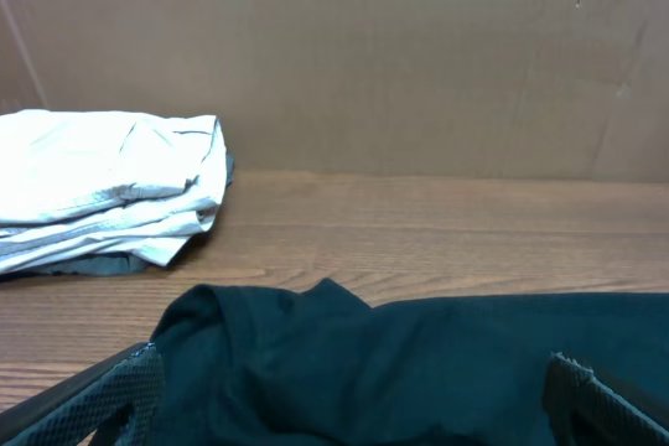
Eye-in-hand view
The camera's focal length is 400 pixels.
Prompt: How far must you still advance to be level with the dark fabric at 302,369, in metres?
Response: About 0.108 m.

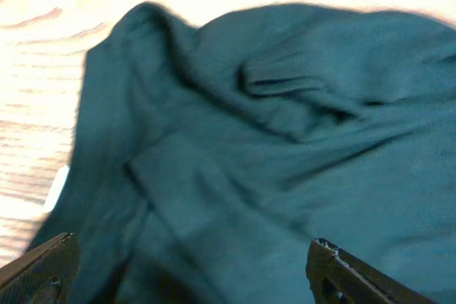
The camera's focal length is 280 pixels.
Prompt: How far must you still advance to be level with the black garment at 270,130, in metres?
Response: About 0.108 m.

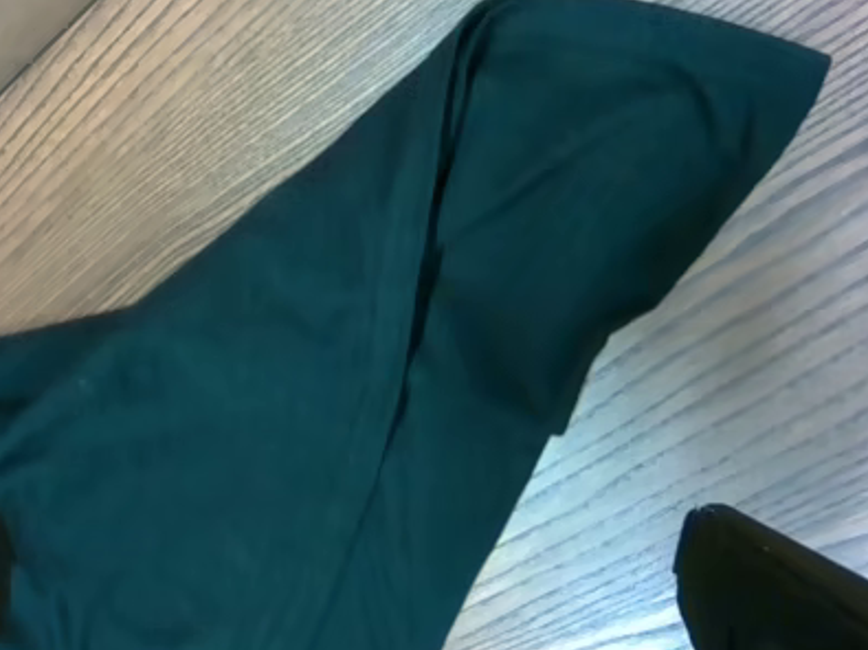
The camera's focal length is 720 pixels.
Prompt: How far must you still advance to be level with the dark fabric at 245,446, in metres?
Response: About 0.215 m.

